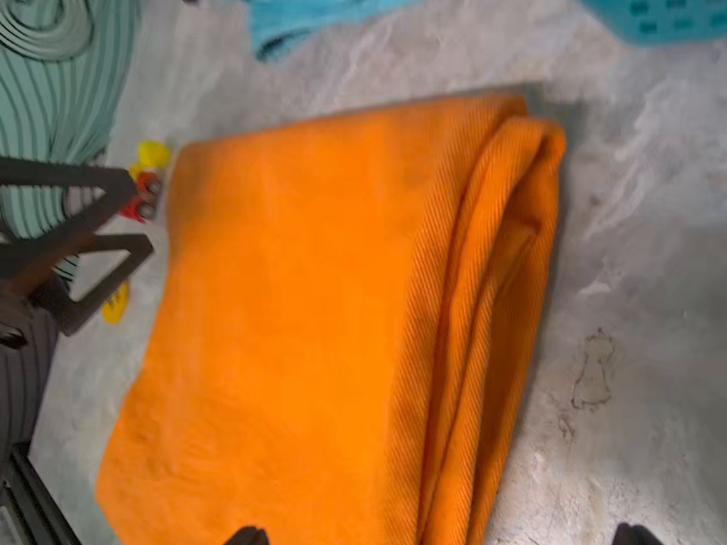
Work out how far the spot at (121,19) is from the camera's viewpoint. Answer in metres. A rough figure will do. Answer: around 0.62 metres
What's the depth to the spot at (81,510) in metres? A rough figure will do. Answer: around 0.42 metres
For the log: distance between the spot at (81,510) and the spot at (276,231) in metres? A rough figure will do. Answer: around 0.36 metres
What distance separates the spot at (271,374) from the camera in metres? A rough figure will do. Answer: around 0.22 metres
